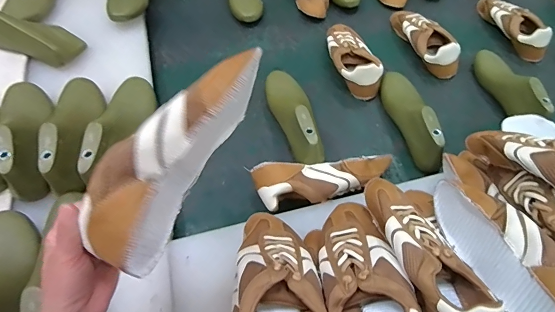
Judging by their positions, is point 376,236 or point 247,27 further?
point 247,27

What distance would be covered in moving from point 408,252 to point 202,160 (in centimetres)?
26.6

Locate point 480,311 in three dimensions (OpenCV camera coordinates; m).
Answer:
(0.223, 0.170, 0.374)

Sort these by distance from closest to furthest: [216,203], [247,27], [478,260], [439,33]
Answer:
[478,260] → [216,203] → [439,33] → [247,27]

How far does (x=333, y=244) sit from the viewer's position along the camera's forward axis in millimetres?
489

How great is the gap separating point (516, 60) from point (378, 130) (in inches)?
17.16

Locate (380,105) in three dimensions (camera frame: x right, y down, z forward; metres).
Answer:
(0.229, -0.110, 0.799)

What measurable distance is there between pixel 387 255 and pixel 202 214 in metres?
0.340

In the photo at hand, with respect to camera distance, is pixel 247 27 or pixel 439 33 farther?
pixel 247 27

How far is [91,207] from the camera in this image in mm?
309

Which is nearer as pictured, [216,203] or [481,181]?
[481,181]

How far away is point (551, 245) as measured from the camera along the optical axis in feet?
1.265

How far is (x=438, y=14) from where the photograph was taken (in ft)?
3.291

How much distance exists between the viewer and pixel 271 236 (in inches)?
20.00

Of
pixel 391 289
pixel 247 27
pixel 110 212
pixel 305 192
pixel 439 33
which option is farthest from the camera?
pixel 247 27

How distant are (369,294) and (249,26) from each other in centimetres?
76.2

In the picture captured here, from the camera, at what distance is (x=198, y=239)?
58.6 centimetres

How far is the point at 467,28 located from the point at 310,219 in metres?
0.729

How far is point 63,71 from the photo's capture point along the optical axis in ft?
2.677

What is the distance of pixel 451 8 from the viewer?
1.009m

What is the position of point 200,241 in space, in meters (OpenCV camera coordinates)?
(-0.119, 0.134, 0.584)

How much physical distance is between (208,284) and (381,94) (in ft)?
1.724

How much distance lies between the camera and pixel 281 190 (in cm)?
59.0
